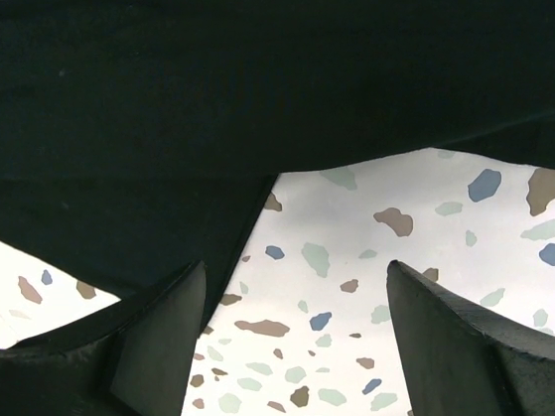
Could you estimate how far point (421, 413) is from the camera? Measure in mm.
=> Its depth is about 105mm.
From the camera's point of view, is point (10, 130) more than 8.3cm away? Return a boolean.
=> True
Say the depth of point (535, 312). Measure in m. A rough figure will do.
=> It's about 0.19m away.
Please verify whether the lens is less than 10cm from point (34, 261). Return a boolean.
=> False
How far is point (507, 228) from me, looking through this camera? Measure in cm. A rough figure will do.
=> The camera is 17cm from point (507, 228).
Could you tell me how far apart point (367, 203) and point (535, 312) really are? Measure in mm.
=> Close to 105mm.
